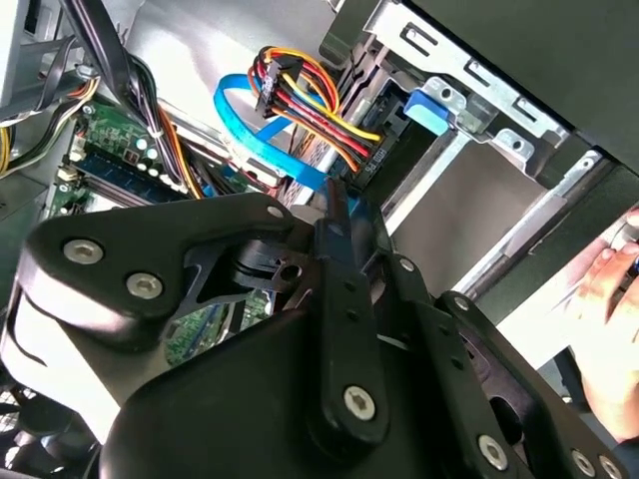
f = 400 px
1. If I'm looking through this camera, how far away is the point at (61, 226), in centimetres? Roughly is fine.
about 7 centimetres
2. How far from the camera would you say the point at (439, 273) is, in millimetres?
about 235 millimetres
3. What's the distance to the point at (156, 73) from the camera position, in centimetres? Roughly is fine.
about 29 centimetres
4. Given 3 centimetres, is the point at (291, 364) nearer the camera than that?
no
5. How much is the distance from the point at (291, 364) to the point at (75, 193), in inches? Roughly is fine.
about 12 inches
